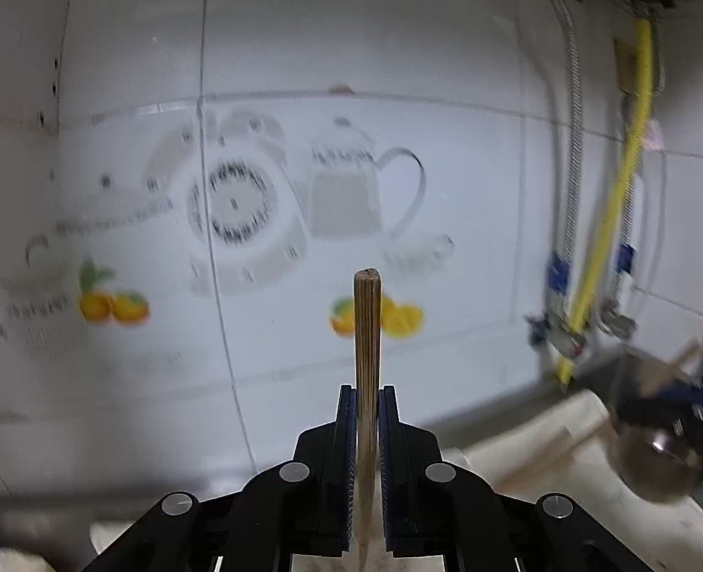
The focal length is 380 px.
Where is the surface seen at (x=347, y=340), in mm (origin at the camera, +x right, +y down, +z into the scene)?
(-4, 52, 363)

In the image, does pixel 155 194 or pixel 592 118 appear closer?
pixel 155 194

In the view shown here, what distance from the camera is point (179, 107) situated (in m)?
0.250

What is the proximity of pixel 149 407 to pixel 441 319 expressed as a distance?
0.311 m

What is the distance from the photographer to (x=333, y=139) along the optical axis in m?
0.303

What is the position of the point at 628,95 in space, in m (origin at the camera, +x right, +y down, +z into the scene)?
(0.418, -0.299, 0.412)

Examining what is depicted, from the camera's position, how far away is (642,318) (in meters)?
0.532

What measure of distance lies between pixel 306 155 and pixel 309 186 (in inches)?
1.01

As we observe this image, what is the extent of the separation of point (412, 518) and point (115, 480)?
0.398 m

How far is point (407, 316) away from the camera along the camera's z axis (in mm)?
380

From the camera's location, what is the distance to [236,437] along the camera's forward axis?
1.144 ft

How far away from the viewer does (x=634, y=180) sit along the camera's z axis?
47.2 cm

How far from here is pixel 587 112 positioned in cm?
39.8

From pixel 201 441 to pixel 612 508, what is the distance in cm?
52.4

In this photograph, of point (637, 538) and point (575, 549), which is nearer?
point (575, 549)

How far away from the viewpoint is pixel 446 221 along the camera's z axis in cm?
36.5

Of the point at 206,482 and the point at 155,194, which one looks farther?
the point at 206,482

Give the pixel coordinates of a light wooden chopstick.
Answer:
(366,347)
